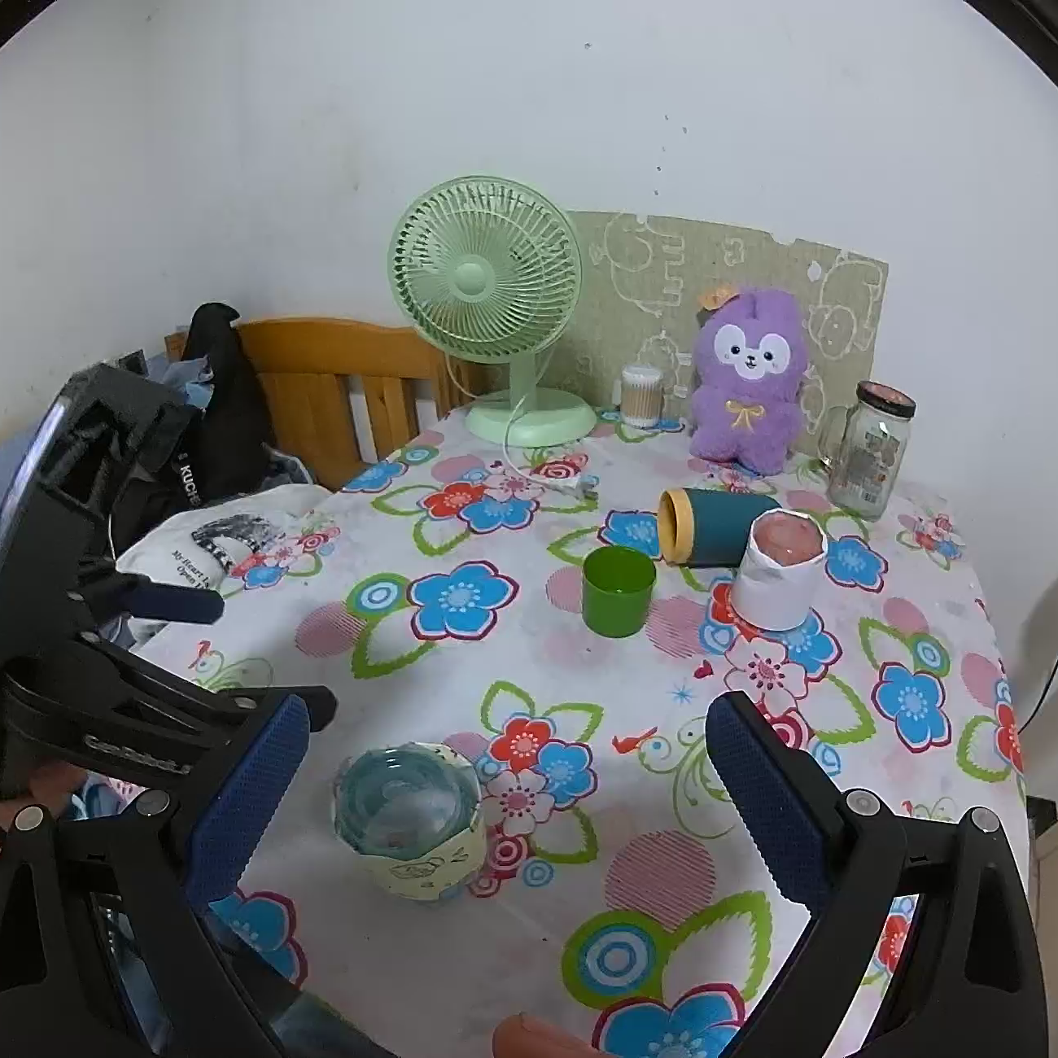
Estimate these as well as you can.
[request] To carry something from the purple plush toy over to the green fan, which direction in the camera image does the arm travel, left or right?
[reply] Left.
[request] If a photographer sorted just the white-wrapped cup near [774, 592] and the purple plush toy into near and far layers, would the purple plush toy go in the background or the foreground?
[reply] The background.
[request] In a largest-first ranking, would it be wrong to place the purple plush toy behind the green cup near [615, 574]?
[reply] Yes.
[request] Suppose a robot drags the purple plush toy a little to the right. Relative to the image, is that away from the centre or toward the centre?
[reply] Away from the centre.
[request] Which would you need a smaller bag to carry, the purple plush toy or the green cup near [615, 574]?
[reply] The green cup.
